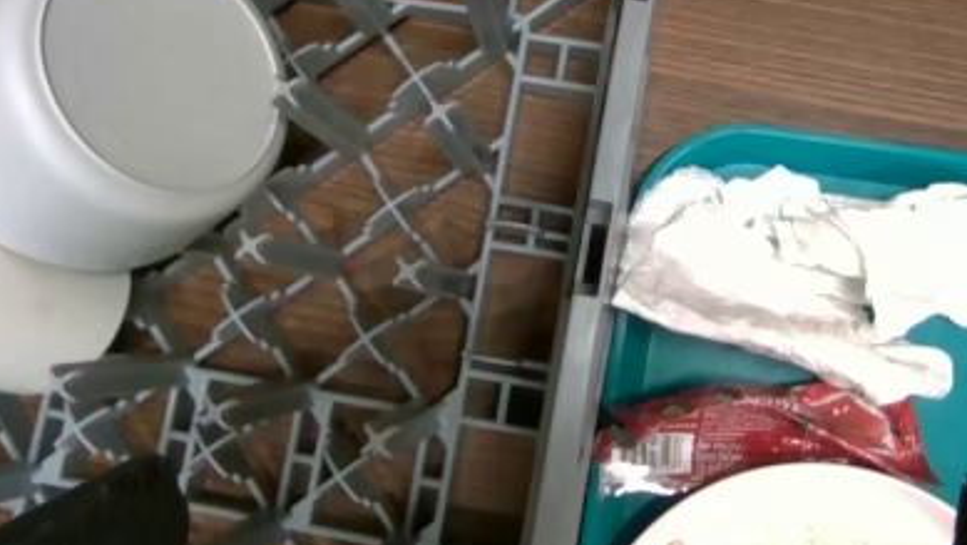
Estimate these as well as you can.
Query: Would panning the wrist camera slightly left bring the plate at x=789, y=498 nearer the image centre?
Result: no
Query: If the white cup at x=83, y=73 and the red wrapper were both pushed rightward across the camera's view, which of the red wrapper or the white cup would be in the lead?
Result: the red wrapper
Query: To start with the leftmost of the two items in the image, which should the arm pick up, the red wrapper or the white cup?
Result: the white cup
